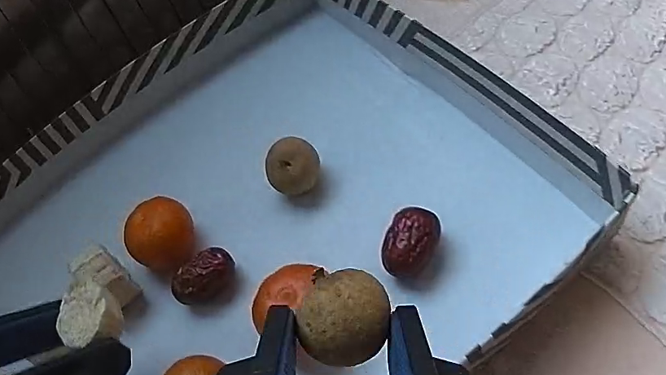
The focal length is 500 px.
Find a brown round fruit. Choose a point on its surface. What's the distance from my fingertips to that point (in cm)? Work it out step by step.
Where the fingertips would meet: at (336, 333), depth: about 12.9 cm
Brown round fruit: at (289, 162), depth: about 20.8 cm
Forward = object depth - fingertip depth = 20.8 - 12.9 = 7.9 cm
Right of the fingertips: about -1.9 cm
Down from the fingertips: about -5.0 cm
Total distance = sqrt(forward^2 + right^2 + down^2) = sqrt(7.9^2 + (-1.9)^2 + (-5.0)^2) = 9.5 cm
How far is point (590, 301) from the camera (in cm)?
17.0
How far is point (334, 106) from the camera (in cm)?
24.9
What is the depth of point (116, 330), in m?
0.162
